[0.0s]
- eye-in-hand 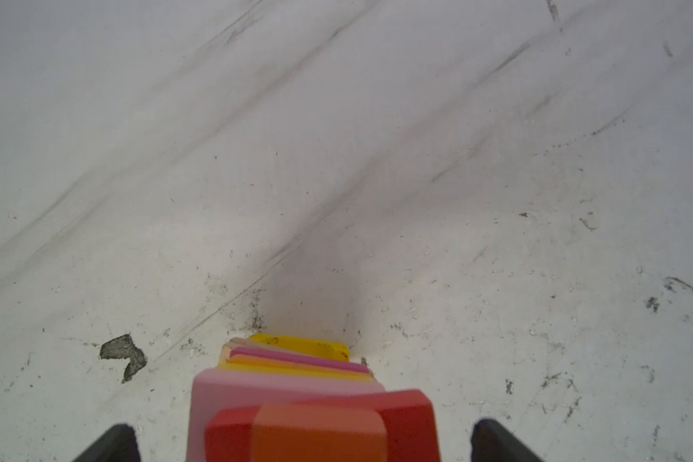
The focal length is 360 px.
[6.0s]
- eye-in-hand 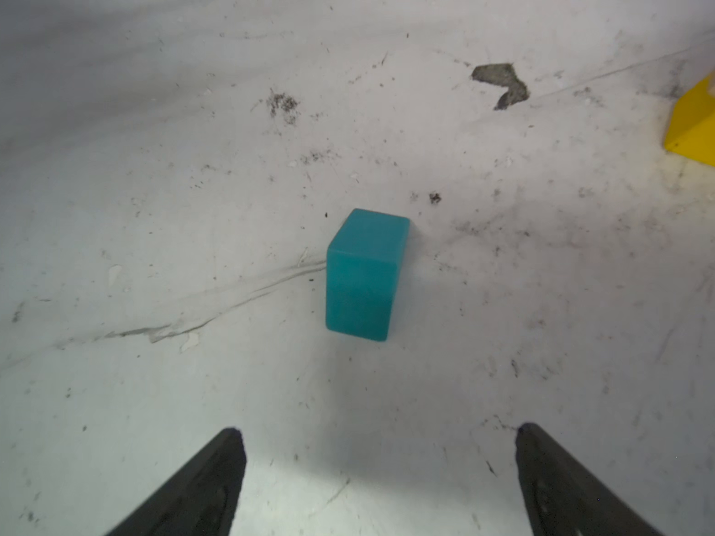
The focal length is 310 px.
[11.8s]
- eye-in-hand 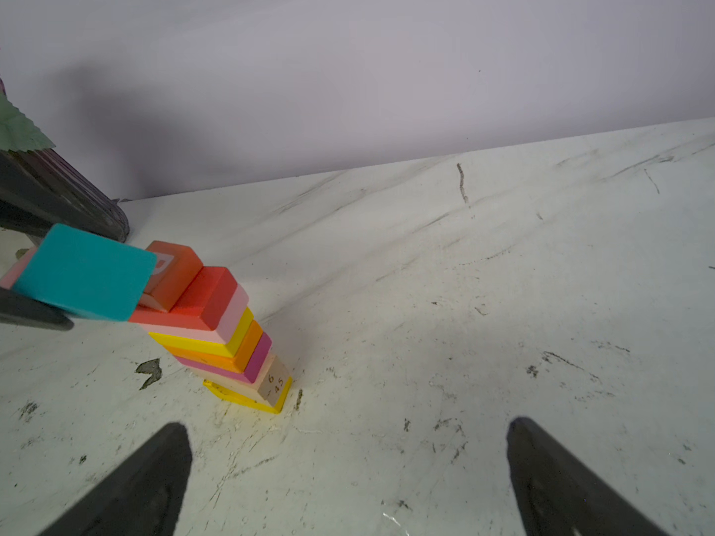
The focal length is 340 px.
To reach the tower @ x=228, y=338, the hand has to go left.
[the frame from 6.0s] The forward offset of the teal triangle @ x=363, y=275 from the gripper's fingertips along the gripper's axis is 0.05 meters.
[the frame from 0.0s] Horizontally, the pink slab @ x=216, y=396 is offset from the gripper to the left.
